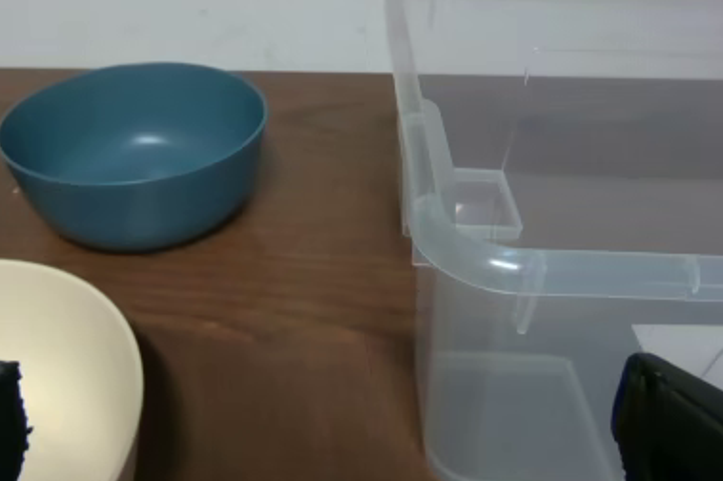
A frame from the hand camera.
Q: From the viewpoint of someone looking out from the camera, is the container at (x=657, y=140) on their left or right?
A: right
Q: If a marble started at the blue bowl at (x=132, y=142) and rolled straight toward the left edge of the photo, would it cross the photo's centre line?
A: no
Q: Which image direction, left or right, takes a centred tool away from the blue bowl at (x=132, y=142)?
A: right
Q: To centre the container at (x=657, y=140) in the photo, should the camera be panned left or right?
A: right
